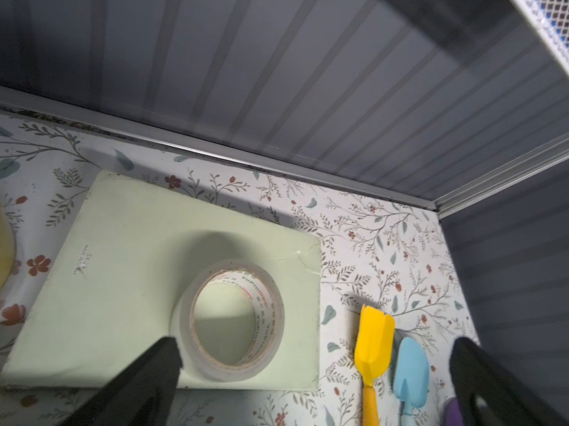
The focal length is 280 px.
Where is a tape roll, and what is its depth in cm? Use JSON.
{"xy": [239, 274], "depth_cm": 28.6}
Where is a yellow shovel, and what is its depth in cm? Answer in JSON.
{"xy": [377, 324], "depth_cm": 43.0}
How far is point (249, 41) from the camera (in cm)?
31.4
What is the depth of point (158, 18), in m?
0.28
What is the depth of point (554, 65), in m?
0.41
